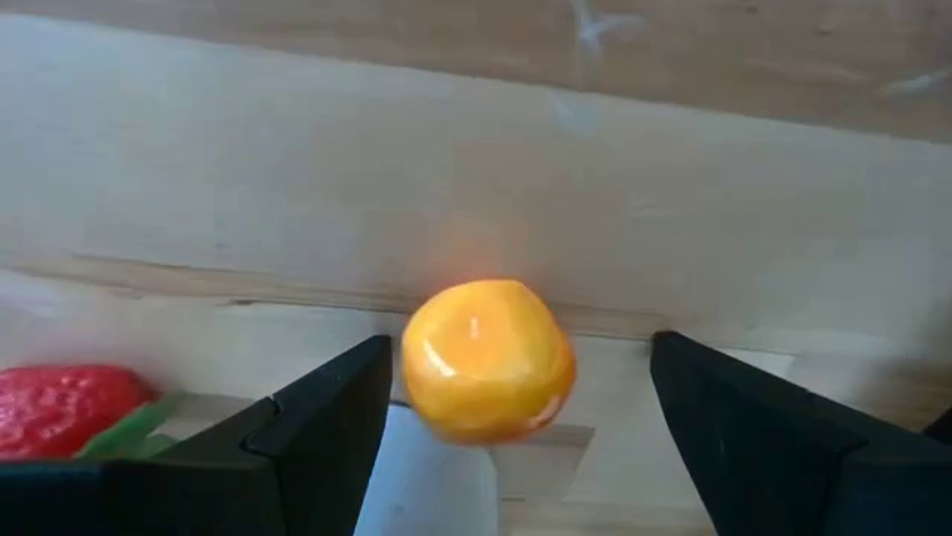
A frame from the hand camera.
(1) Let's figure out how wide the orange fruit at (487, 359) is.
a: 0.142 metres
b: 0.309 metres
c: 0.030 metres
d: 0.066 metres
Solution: c
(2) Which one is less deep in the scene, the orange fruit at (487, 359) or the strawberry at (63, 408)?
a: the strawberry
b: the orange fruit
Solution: b
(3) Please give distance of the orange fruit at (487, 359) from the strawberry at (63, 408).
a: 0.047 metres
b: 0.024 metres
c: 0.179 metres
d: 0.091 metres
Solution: d
